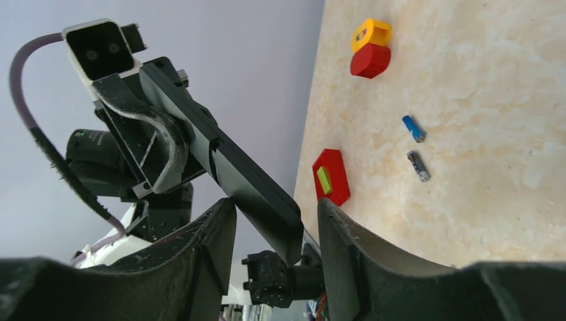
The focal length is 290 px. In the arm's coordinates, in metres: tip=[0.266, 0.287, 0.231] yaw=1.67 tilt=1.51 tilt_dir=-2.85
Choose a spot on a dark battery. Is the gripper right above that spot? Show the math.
Dark battery: at (413, 156)
Where the gripper would land: (563, 235)
Offset right in the picture ≈ -0.106 m
Offset up in the picture ≈ 0.120 m
Picture right, in the arm's axes = (cos(yaw), sin(yaw)) = (cos(1.67), sin(1.67)) = (-0.099, 0.995)
Picture up, in the arm's axes = (-sin(yaw), cos(yaw)) = (-0.995, -0.099)
Move = offset right · picture right + offset up · picture up = -0.106 · (-0.099, 0.995) + 0.120 · (-0.995, -0.099) = (-0.109, -0.117) m
Goal = tip + move = (0.266, 0.287) + (-0.109, -0.117) = (0.157, 0.170) m
Length of the move = √((-0.109)² + (-0.117)²) = 0.160 m
Lined up (within 0.02 m)? 0.160 ≥ 0.02, so no
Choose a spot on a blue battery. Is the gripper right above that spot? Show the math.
Blue battery: at (417, 133)
Where the gripper would land: (563, 235)
Offset right in the picture ≈ -0.089 m
Offset up in the picture ≈ 0.144 m
Picture right, in the arm's axes = (cos(yaw), sin(yaw)) = (cos(1.67), sin(1.67)) = (-0.099, 0.995)
Picture up, in the arm's axes = (-sin(yaw), cos(yaw)) = (-0.995, -0.099)
Move = offset right · picture right + offset up · picture up = -0.089 · (-0.099, 0.995) + 0.144 · (-0.995, -0.099) = (-0.134, -0.103) m
Goal = tip + move = (0.266, 0.287) + (-0.134, -0.103) = (0.132, 0.184) m
Length of the move = √((-0.134)² + (-0.103)²) = 0.169 m
Lined up (within 0.02 m)? 0.169 ≥ 0.02, so no
